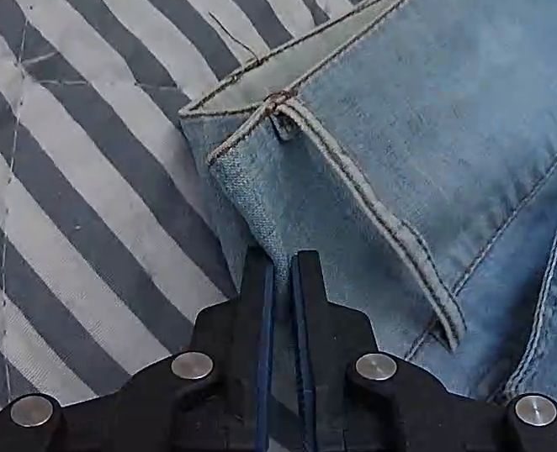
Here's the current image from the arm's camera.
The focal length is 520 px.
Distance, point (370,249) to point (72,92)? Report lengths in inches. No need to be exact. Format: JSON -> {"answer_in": 4}
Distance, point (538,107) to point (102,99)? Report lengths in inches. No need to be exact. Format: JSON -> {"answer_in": 7}
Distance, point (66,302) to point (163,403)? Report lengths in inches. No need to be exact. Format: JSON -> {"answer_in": 3}
